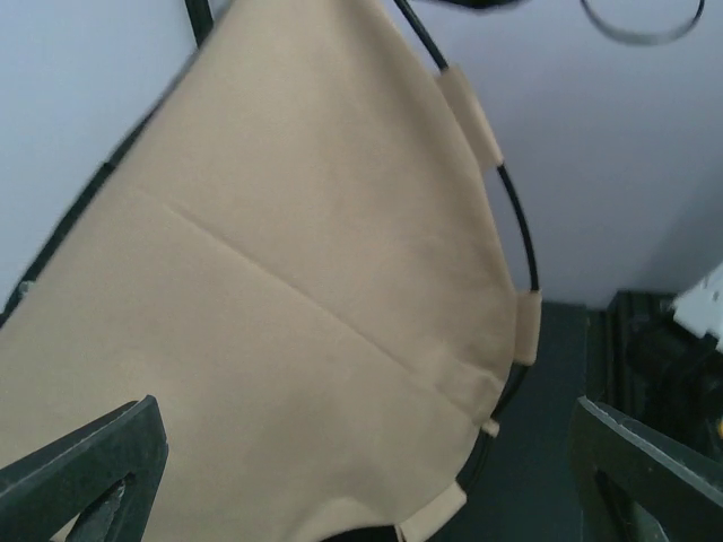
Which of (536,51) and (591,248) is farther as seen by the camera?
(591,248)

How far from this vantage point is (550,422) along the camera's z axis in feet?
1.74

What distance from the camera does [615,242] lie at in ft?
2.35

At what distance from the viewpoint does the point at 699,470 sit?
65mm

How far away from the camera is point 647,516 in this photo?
0.08m

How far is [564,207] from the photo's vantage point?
2.360ft

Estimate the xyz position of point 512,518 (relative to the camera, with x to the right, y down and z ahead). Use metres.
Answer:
(0.149, 0.243, 0.437)

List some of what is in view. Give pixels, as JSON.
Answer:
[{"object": "canvas", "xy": [282, 316]}, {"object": "curved pole", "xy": [519, 215]}]

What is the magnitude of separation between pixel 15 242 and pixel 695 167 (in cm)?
94.3

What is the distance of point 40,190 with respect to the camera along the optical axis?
0.60m

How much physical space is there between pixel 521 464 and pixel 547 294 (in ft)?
1.29

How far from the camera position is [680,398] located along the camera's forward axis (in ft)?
1.34

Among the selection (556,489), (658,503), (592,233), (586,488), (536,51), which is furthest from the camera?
(592,233)

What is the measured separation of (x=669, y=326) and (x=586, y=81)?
381mm

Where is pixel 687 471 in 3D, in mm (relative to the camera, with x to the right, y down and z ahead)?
(48, 29, 64)

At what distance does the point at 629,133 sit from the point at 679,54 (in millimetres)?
108

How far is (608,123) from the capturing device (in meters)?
0.64

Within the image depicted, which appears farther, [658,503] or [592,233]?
[592,233]
